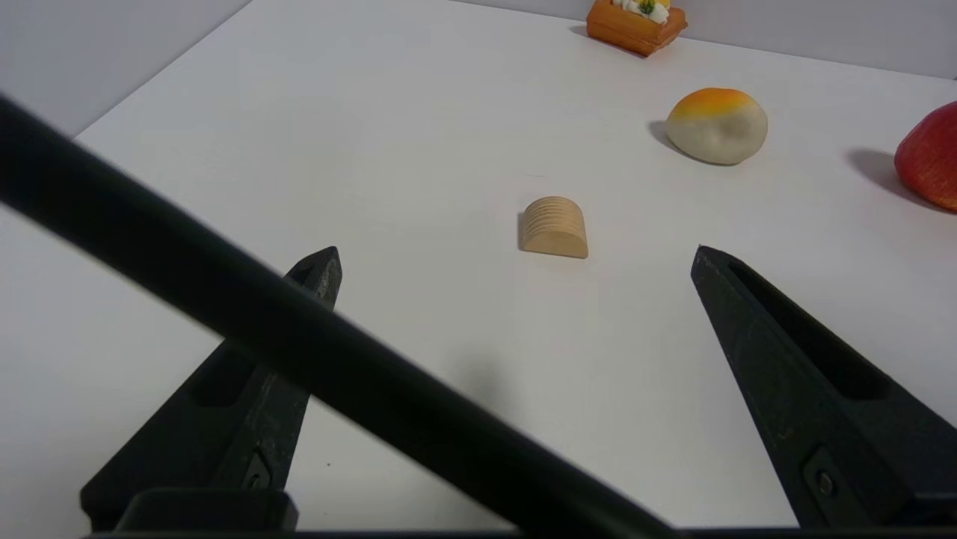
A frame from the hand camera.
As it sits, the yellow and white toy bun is 0.04 metres tall.
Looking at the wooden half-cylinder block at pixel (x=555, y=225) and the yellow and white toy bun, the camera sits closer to the wooden half-cylinder block.
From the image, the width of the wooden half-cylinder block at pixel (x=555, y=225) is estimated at 0.03 metres.
